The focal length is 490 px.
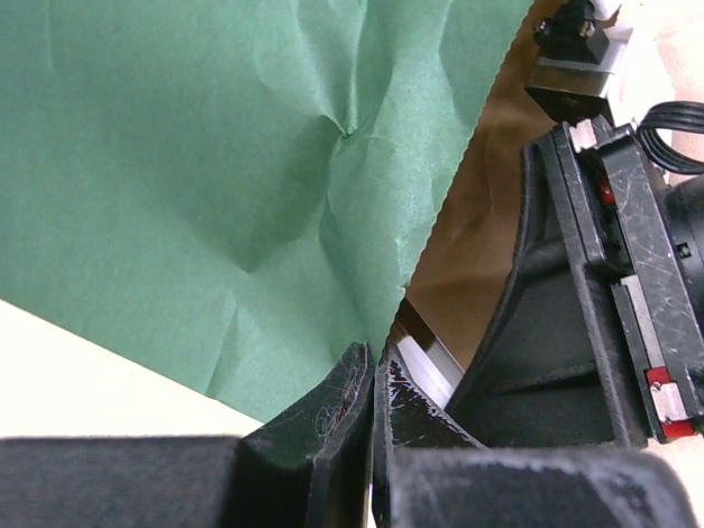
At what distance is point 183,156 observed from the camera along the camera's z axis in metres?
0.215

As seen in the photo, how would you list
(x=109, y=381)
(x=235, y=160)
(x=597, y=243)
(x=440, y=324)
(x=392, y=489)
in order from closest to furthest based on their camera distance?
(x=392, y=489), (x=597, y=243), (x=235, y=160), (x=440, y=324), (x=109, y=381)

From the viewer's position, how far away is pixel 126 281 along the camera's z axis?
0.228m

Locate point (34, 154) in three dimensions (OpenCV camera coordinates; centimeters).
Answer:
(-14.0, -4.9, 22.9)

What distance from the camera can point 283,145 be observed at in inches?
7.49

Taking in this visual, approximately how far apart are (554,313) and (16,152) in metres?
0.238

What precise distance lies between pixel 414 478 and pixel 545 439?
0.135 meters

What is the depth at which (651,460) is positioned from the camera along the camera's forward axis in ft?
0.101

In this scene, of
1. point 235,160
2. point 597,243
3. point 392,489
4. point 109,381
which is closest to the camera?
point 392,489

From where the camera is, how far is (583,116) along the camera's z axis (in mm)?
186

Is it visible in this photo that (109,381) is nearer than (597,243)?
No

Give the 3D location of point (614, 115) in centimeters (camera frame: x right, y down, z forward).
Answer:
(9.7, -5.5, 16.9)

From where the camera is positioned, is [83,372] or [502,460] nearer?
[502,460]

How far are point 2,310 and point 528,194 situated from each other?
0.375 metres

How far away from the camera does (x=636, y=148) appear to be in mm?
132

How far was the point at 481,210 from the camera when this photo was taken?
26.6 cm

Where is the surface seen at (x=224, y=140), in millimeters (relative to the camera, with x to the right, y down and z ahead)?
(-52, -50, 205)

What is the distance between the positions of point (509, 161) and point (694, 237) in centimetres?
14.9

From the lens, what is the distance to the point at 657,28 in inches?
10.09

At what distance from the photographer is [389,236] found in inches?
5.31

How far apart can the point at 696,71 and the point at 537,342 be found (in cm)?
20.7

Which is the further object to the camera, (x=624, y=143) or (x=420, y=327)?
(x=420, y=327)

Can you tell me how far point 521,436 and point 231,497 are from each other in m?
0.142
